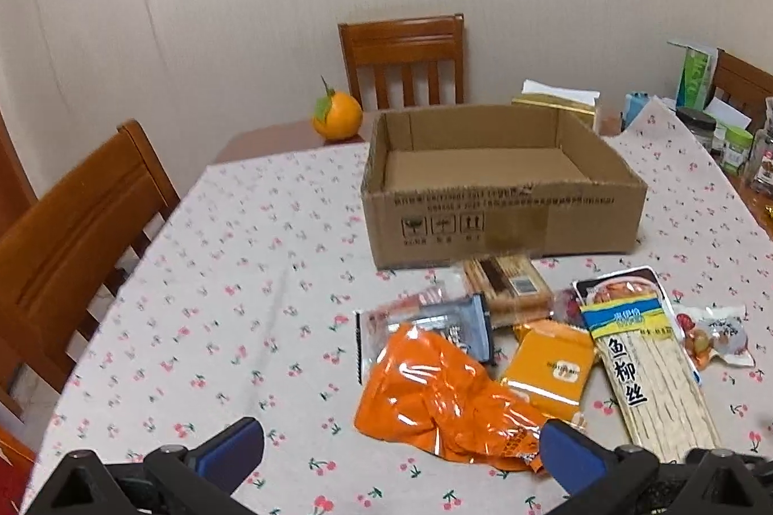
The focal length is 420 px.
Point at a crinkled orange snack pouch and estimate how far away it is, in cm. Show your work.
Pixel: (430, 397)
Edge pixels: (443, 457), (473, 359)
Apparent size = sqrt((473 - 443)^2 + (457 - 359)^2) = 102 px
True size: about 6.3 cm
Depth = focal length * true size / apparent size = 420 * 6.3 / 102 = 25.9 cm
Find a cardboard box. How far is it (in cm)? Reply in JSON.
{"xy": [462, 195], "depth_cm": 32.6}
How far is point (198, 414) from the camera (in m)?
0.286
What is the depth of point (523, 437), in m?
0.227
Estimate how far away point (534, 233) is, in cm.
35.4
